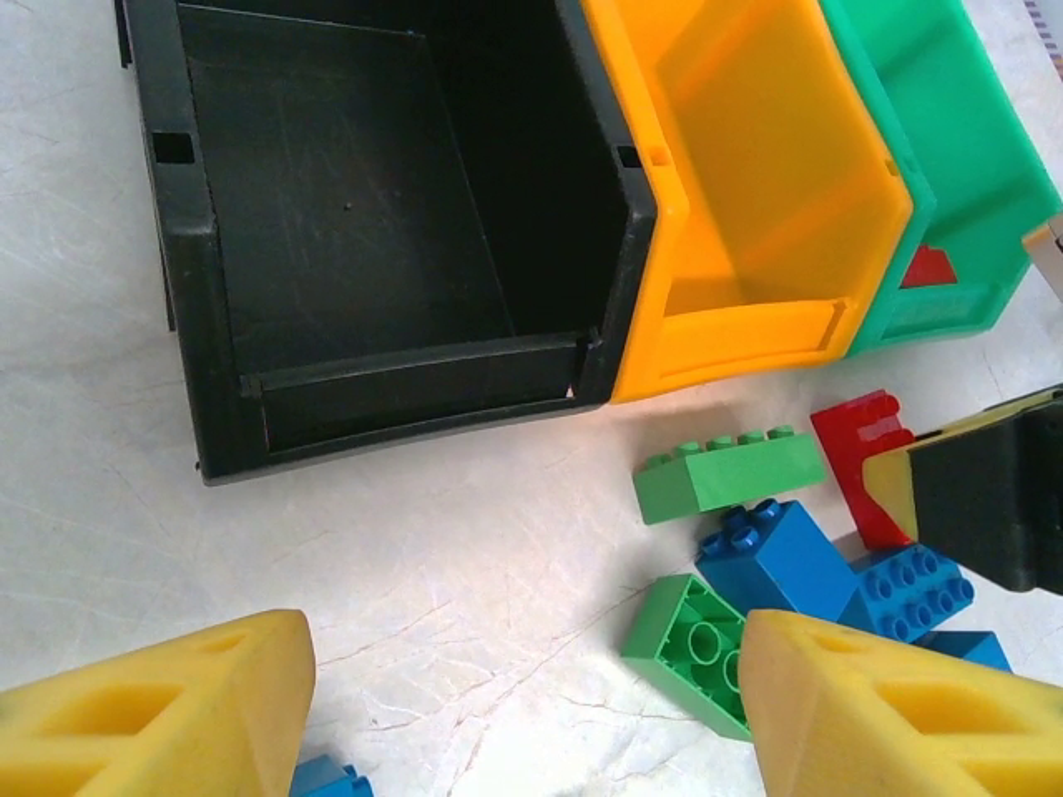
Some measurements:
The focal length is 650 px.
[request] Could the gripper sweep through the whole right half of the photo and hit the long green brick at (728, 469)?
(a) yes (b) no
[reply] (a) yes
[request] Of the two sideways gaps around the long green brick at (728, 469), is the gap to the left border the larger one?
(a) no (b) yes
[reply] (b) yes
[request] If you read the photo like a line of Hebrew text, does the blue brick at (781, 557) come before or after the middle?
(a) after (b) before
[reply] (b) before
